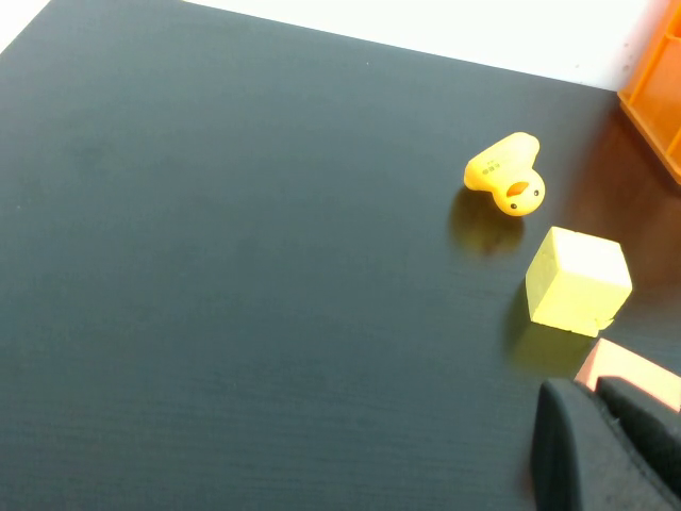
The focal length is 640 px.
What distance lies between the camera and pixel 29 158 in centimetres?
34.6

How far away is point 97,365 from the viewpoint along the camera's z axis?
0.257m

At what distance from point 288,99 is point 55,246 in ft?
0.705

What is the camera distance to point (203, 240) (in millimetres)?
327

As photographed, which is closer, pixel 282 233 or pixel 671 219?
pixel 282 233

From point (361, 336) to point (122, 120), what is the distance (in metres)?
0.208

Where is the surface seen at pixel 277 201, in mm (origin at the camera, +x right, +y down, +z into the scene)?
(-34, -36, 364)

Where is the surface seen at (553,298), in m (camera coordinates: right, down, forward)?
(0.108, 0.017, 0.321)

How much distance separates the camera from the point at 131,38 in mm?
477

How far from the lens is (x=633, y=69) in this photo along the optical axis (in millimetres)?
601

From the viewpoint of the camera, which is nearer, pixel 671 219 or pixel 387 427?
pixel 387 427

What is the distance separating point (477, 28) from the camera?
0.573 m

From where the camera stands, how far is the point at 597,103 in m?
0.577

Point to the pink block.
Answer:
(633, 374)

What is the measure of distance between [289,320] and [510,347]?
0.109 meters

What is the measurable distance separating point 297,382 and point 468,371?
82 millimetres

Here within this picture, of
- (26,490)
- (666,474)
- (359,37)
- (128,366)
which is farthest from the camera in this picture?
(359,37)

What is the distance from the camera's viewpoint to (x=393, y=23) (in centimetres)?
56.8
